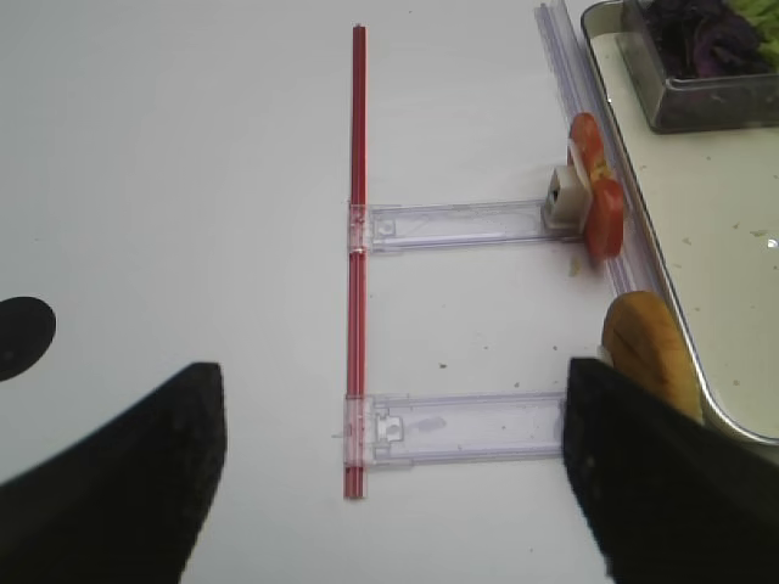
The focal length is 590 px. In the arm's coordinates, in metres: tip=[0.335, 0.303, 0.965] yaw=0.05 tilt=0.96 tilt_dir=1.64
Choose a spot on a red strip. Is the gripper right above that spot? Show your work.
Red strip: at (356, 368)
Going straight down, the gripper lands at: (402, 550)
Offset right in the image ≈ -0.023 m
Offset up in the image ≈ 0.088 m
Image right, in the arm's axes = (cos(yaw), sin(yaw)) = (cos(0.05), sin(0.05)) = (0.999, 0.050)
Image up, in the arm's axes = (-sin(yaw), cos(yaw)) = (-0.050, 0.999)
Move = offset right × image right + offset up × image up = -0.023 × (0.999, 0.050) + 0.088 × (-0.050, 0.999) = (-0.027, 0.087) m
Goal = tip + move = (0.335, 0.303) + (-0.027, 0.087) = (0.308, 0.390) m
Distance to move = √((-0.027)² + 0.087²) = 0.091 m
Lined up (within 0.02 m)? 0.091 ≥ 0.02, so no
